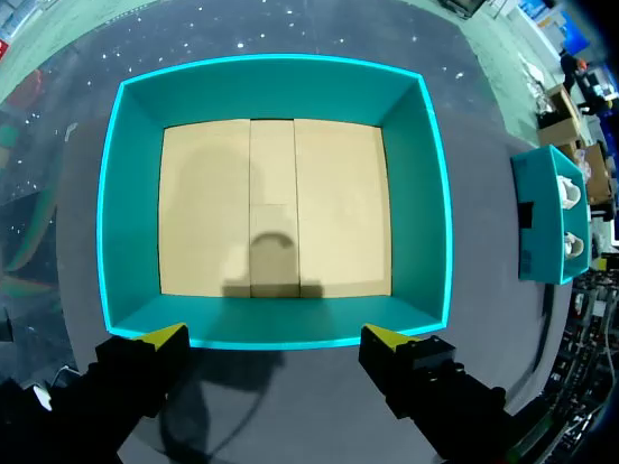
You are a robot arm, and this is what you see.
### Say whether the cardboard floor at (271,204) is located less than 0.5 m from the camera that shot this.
Yes

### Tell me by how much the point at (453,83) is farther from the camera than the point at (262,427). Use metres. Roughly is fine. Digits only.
0.07

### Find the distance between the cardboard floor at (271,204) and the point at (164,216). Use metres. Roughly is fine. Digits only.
0.17

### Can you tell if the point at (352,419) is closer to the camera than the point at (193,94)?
No

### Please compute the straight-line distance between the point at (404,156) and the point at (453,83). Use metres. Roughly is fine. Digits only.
0.33

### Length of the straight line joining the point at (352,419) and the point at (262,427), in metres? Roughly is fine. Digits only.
0.17

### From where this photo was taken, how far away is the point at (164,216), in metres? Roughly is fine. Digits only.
0.31

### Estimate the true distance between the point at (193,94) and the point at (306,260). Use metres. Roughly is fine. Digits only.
0.28

